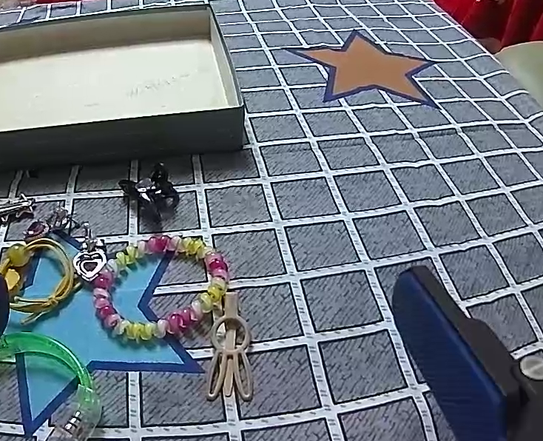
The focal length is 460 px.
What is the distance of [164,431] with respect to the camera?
183mm

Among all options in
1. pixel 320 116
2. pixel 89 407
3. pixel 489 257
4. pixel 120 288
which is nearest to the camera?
pixel 89 407

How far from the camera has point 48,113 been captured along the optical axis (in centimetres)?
33.5

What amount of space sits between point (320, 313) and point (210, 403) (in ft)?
0.237

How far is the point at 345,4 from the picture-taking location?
54.0 cm

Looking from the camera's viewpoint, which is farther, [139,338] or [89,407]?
[139,338]

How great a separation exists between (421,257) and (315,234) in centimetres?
6.5

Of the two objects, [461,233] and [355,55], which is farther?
[355,55]

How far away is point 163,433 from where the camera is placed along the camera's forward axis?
0.596ft

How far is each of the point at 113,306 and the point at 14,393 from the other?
2.74 inches

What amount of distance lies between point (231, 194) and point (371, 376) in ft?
0.469

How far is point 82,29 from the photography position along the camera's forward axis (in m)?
0.415

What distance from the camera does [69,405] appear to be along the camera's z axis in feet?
0.605

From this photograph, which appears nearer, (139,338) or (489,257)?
(139,338)

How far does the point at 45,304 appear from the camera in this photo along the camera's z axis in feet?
0.699

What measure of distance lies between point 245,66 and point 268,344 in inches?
11.07

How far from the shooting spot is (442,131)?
34.8cm

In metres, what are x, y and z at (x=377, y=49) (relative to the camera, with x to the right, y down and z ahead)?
(0.116, -0.173, 0.446)

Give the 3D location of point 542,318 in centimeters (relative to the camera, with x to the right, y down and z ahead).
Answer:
(15.9, 6.3, 22.8)

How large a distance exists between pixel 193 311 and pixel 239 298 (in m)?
0.027

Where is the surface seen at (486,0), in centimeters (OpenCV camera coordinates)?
(49.1, -44.8, 83.2)

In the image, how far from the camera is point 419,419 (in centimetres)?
19.1

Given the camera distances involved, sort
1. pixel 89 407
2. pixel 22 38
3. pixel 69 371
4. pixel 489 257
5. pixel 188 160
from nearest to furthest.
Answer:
pixel 89 407
pixel 69 371
pixel 489 257
pixel 188 160
pixel 22 38
